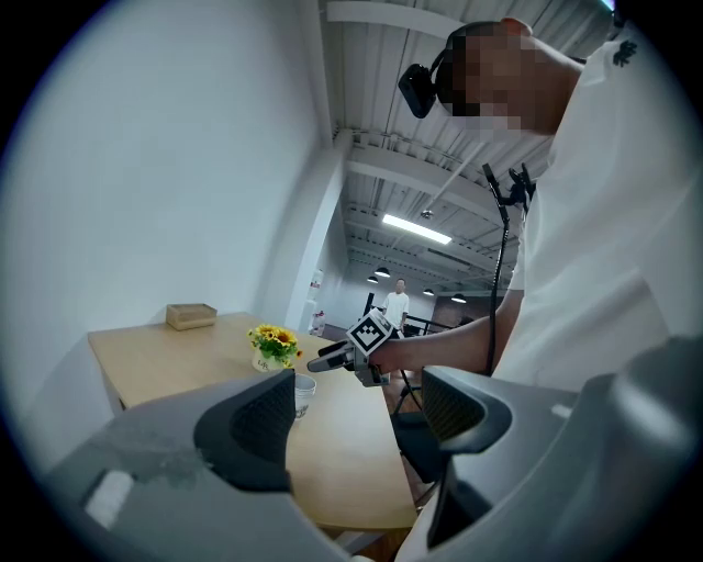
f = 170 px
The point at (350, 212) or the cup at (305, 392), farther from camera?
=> point at (350, 212)
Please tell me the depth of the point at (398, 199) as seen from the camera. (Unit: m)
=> 2.90
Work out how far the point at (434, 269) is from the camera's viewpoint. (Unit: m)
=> 4.46
